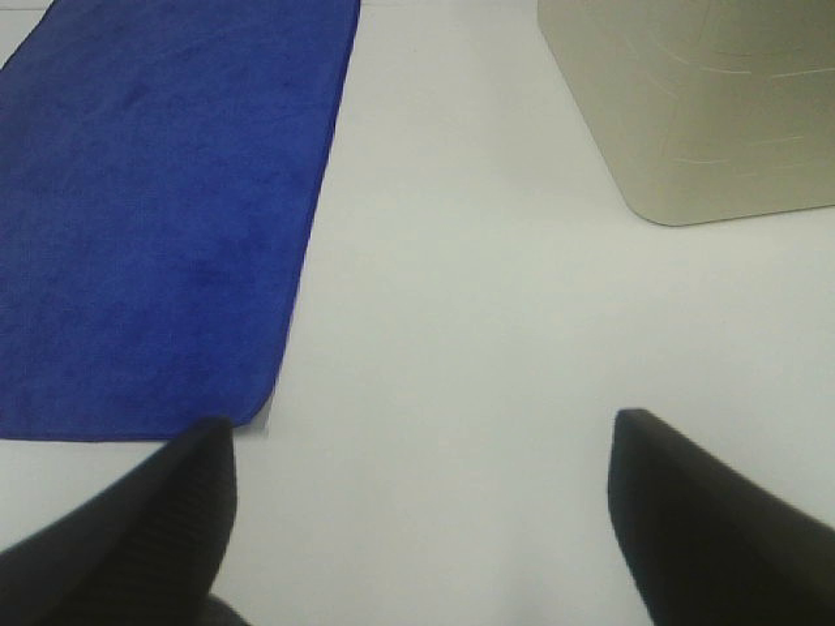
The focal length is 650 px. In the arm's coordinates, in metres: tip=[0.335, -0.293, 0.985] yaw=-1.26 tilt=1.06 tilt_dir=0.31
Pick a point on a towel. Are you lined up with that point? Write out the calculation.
Towel: at (157, 210)
Spot straight below the gripper: below the picture
Gap right in the picture ≈ -0.133 m
Gap up in the picture ≈ 0.207 m
Picture right, in the arm's axes = (cos(yaw), sin(yaw)) = (cos(-1.26), sin(-1.26)) = (0.306, -0.952)
Picture up, in the arm's axes = (-sin(yaw), cos(yaw)) = (0.952, 0.306)
Move = gap right × picture right + gap up × picture up = -0.133 × (0.306, -0.952) + 0.207 × (0.952, 0.306) = (0.156, 0.190) m
New position = tip + move = (0.335, -0.293) + (0.156, 0.190) = (0.491, -0.103) m
Length of the move = √(0.156² + 0.190²) = 0.246 m
Lined up (within 0.02 m)? 0.246 ≥ 0.02, so no
